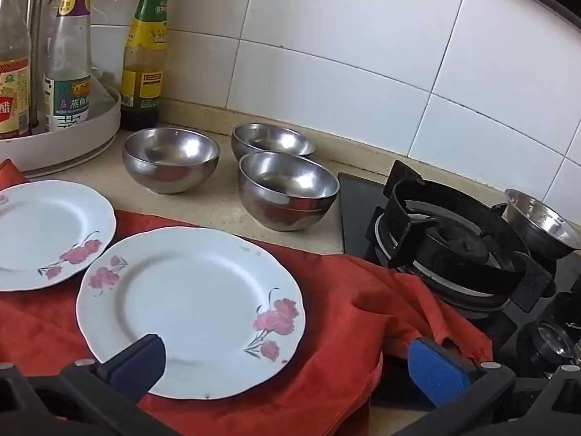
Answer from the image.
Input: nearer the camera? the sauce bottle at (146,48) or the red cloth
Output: red cloth
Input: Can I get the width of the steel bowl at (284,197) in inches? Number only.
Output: 4.3
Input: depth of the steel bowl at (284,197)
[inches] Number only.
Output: 14.0
